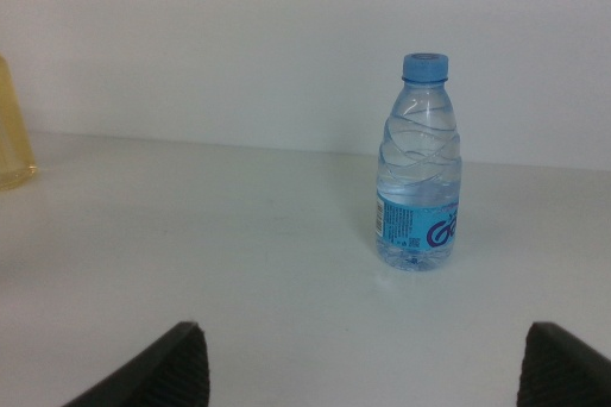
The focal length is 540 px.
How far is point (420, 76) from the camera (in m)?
0.366
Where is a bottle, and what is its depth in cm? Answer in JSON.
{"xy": [419, 150], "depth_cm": 38.0}
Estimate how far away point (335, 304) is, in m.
0.398
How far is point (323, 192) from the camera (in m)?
0.563
